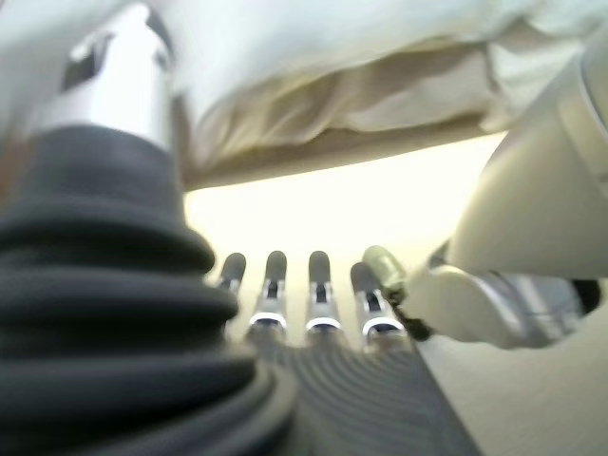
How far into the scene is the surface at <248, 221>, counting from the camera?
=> The surface at <248, 221> sits about 64.4 centimeters away.
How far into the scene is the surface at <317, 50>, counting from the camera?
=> The surface at <317, 50> sits about 28.7 centimeters away.
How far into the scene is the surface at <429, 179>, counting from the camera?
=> The surface at <429, 179> sits about 57.2 centimeters away.
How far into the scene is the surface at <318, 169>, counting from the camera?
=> The surface at <318, 169> sits about 48.3 centimeters away.
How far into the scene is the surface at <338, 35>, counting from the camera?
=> The surface at <338, 35> sits about 28.5 centimeters away.
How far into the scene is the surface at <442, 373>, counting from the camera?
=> The surface at <442, 373> sits about 50.7 centimeters away.
